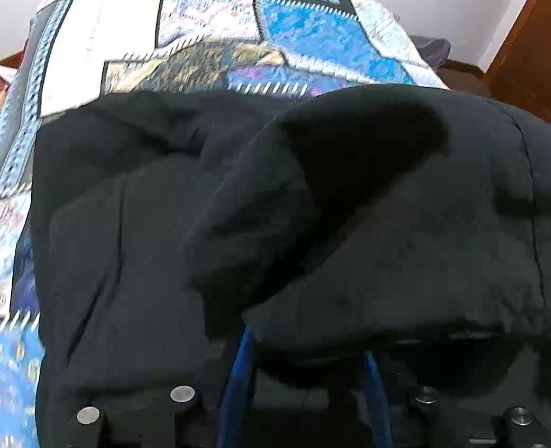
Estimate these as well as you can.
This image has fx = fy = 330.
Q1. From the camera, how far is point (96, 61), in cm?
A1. 36.7cm

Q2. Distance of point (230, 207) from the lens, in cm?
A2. 11.2cm

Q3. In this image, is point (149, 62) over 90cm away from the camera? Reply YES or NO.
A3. NO

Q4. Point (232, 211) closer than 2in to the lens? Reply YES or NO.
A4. NO

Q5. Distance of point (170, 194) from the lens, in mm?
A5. 223mm

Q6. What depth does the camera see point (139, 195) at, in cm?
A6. 22.8cm

